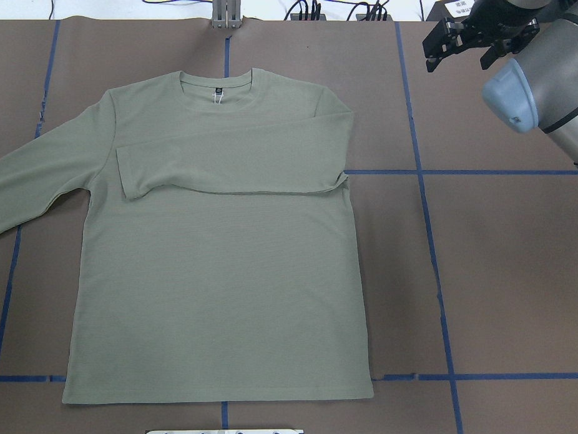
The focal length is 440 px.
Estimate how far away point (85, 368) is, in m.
0.755
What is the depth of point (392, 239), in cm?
85.3
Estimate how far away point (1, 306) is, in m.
0.796
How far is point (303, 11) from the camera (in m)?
1.143
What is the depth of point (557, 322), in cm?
79.6
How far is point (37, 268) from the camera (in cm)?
82.3
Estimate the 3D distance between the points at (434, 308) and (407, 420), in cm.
20.1
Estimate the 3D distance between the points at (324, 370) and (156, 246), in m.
0.382
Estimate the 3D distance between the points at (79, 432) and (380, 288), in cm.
58.4
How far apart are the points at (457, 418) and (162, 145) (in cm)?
74.3
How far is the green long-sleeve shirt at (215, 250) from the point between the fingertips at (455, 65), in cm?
52.2
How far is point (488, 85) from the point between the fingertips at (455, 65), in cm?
24.6
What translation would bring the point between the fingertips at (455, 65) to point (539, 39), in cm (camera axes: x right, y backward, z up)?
-3.0, 24.2, -5.9
